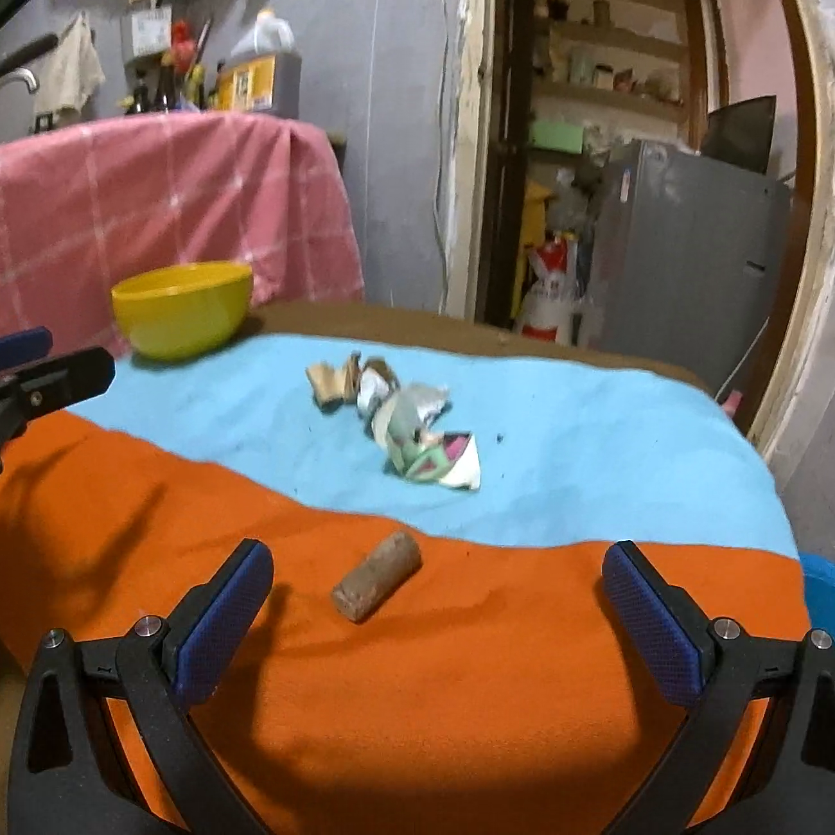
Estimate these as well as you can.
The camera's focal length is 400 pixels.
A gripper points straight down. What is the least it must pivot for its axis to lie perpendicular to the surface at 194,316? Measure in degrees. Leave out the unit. 74
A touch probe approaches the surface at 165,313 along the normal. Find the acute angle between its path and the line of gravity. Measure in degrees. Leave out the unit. 78
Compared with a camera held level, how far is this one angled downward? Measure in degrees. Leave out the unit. 34
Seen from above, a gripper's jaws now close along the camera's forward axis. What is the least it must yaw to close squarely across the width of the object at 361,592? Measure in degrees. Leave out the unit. 54
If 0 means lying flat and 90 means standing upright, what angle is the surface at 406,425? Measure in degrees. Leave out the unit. 68
